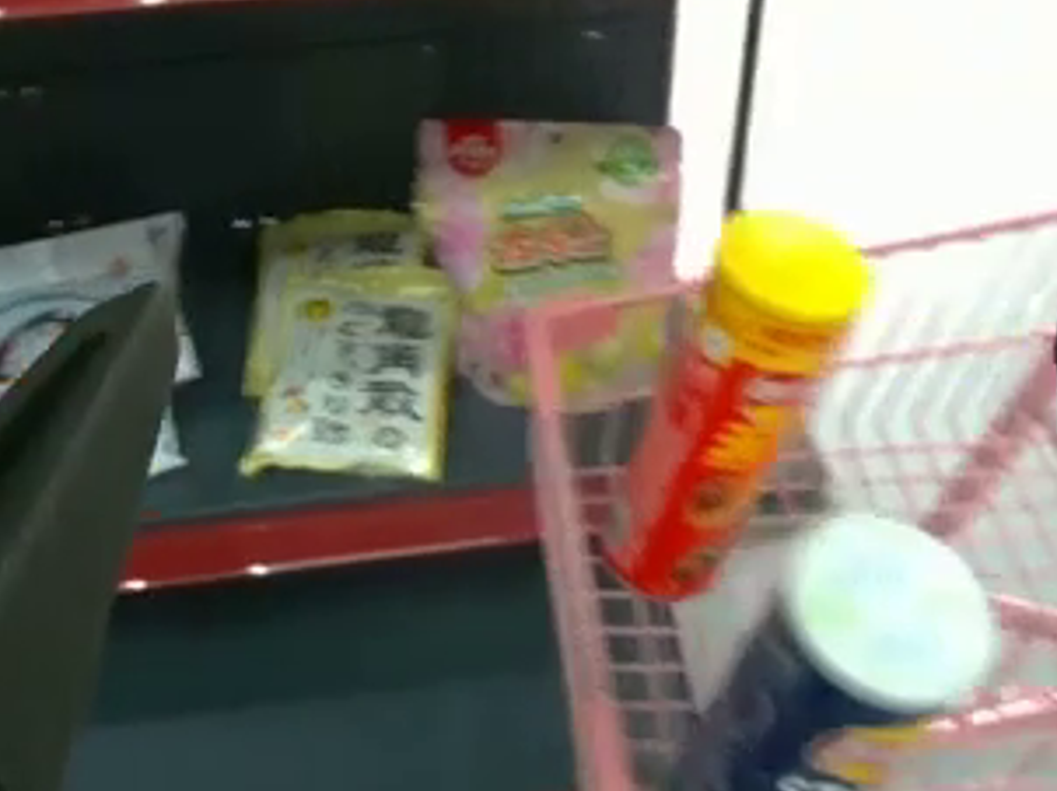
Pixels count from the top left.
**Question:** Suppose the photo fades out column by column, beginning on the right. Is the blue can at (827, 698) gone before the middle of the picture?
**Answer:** Yes.

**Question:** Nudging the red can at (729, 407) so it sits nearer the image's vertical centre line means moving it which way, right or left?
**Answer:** Left.

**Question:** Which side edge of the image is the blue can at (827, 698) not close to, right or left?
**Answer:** Left.

